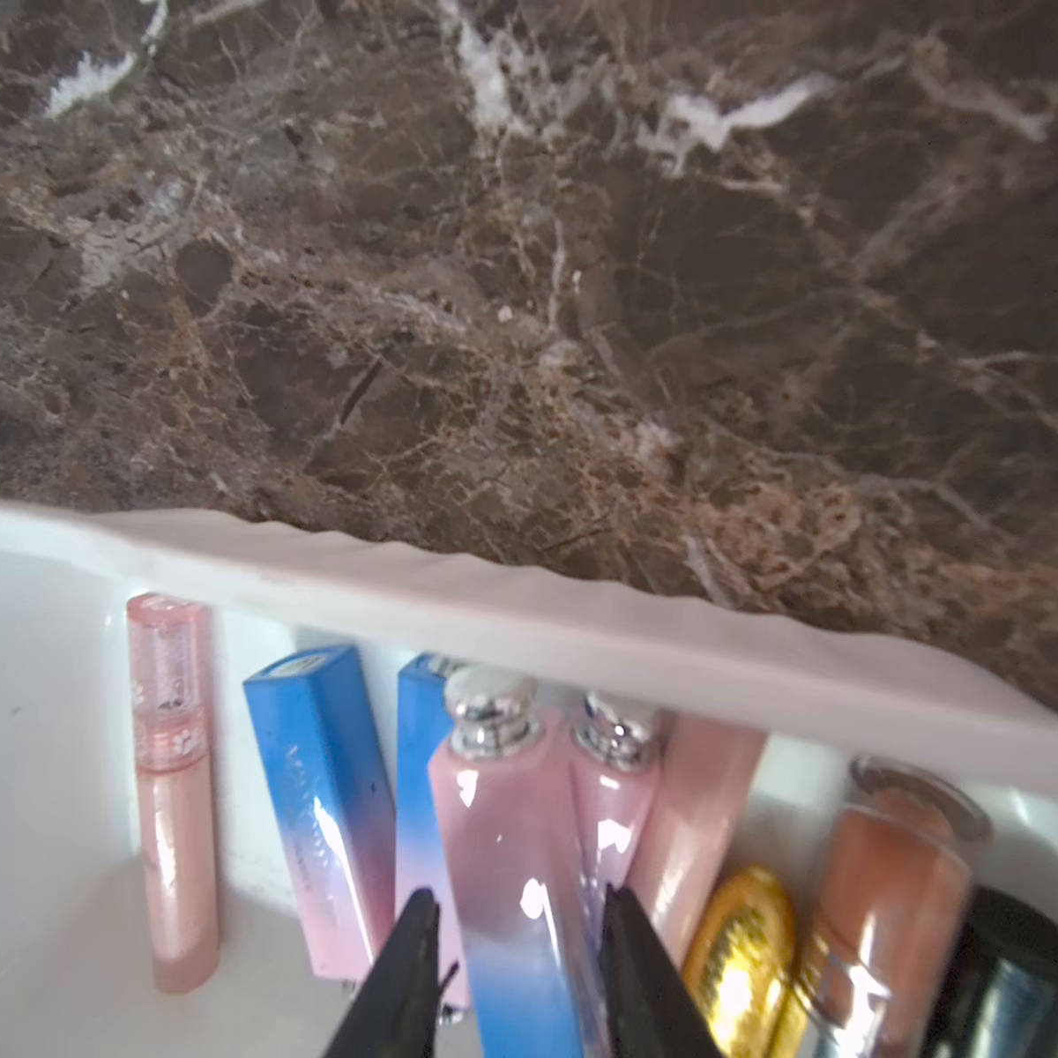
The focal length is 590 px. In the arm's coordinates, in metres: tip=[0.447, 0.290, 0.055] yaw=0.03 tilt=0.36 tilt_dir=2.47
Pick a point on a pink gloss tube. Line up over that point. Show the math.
Pink gloss tube: at (167, 622)
Spot straight below the gripper: (522, 863)
Gap right in the picture ≈ -0.100 m
Gap up in the picture ≈ 0.016 m
Picture right, in the arm's axes = (cos(yaw), sin(yaw)) = (cos(0.03), sin(0.03)) = (1.000, 0.030)
Picture up, in the arm's axes = (-sin(yaw), cos(yaw)) = (-0.030, 1.000)
Move = gap right × picture right + gap up × picture up = -0.100 × (1.000, 0.030) + 0.016 × (-0.030, 1.000) = (-0.100, 0.013) m
New position = tip + move = (0.447, 0.290) + (-0.100, 0.013) = (0.347, 0.303) m
Distance to move = √((-0.100)² + 0.013²) = 0.101 m
Lined up before the move (within 0.02 m)? 0.101 ≥ 0.02, so no
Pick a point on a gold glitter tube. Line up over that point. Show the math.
Gold glitter tube: at (737, 964)
Spot straight below the gripper: (522, 863)
Gap right in the picture ≈ 0.037 m
Gap up in the picture ≈ -0.030 m
Picture right, in the arm's axes = (cos(yaw), sin(yaw)) = (cos(0.03), sin(0.03)) = (1.000, 0.030)
Picture up, in the arm's axes = (-sin(yaw), cos(yaw)) = (-0.030, 1.000)
Move = gap right × picture right + gap up × picture up = 0.037 × (1.000, 0.030) + (-0.030) × (-0.030, 1.000) = (0.038, -0.029) m
New position = tip + move = (0.447, 0.290) + (0.038, -0.029) = (0.485, 0.261) m
Distance to move = √(0.038² + (-0.029)²) = 0.048 m
Lined up before the move (within 0.02 m)? 0.048 ≥ 0.02, so no
